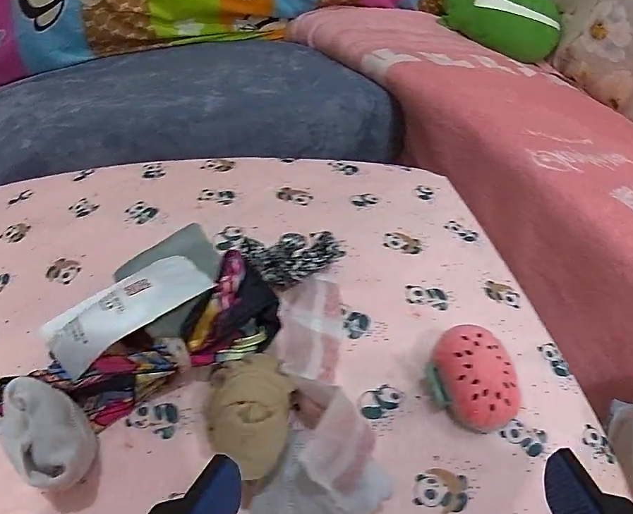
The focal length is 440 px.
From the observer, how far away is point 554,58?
106.0 centimetres

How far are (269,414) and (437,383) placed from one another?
13.0 centimetres

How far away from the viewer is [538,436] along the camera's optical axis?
254 mm

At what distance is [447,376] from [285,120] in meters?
0.52

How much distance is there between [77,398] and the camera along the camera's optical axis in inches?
8.83

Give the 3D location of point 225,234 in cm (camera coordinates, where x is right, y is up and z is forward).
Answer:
(-7.9, 2.1, 37.3)

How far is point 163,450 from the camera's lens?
22.7cm

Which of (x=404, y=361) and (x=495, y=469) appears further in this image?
(x=404, y=361)

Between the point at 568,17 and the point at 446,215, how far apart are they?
1.03 meters

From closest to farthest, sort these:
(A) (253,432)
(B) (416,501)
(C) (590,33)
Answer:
(A) (253,432) < (B) (416,501) < (C) (590,33)

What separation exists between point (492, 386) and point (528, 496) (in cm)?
7.8

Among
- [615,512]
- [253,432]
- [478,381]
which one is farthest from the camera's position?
[478,381]

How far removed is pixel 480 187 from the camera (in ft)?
1.94

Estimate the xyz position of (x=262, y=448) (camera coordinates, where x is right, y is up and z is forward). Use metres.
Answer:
(-0.026, -0.082, 0.177)

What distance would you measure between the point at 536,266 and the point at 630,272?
138mm

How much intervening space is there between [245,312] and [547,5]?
4.202 feet

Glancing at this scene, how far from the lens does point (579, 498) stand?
0.08m

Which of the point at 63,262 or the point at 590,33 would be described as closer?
the point at 63,262

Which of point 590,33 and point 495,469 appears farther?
point 590,33

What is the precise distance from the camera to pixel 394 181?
485 millimetres

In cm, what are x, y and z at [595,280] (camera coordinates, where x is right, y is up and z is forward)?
(33.0, -1.8, 44.2)

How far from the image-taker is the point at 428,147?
2.263ft

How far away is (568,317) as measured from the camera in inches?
19.01
